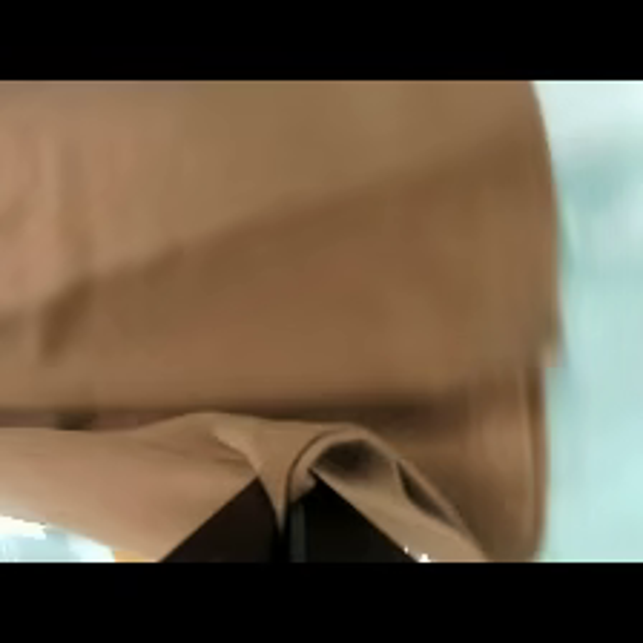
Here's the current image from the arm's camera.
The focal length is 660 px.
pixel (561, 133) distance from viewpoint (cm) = 17.9
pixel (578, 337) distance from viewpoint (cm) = 19.5
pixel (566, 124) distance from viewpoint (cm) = 17.7
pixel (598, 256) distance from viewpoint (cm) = 18.5
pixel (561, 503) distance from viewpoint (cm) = 21.6
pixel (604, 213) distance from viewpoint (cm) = 18.0
